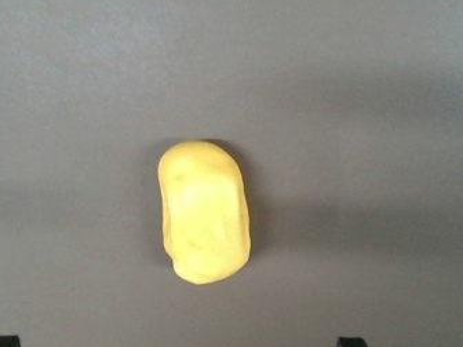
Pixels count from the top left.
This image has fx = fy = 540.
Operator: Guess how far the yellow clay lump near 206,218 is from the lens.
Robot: 12.1 inches
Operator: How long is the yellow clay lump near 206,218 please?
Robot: 3.4 inches
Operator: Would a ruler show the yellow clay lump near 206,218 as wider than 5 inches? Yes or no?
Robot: no
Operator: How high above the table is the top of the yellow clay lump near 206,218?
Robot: 2.3 inches
